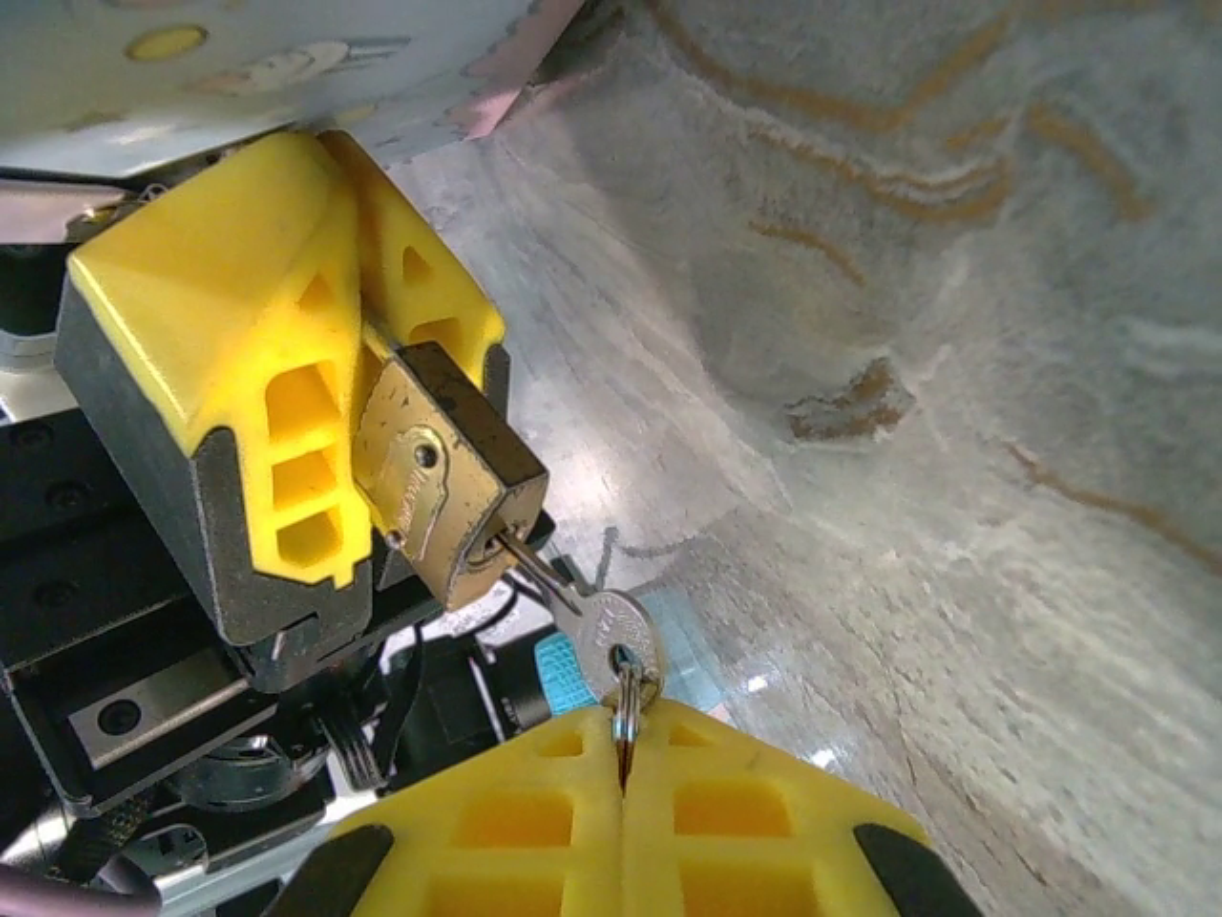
The width across the brass padlock works out to 3.2 cm.
From where the picture was taken, the brass padlock is about 10.0 cm away.
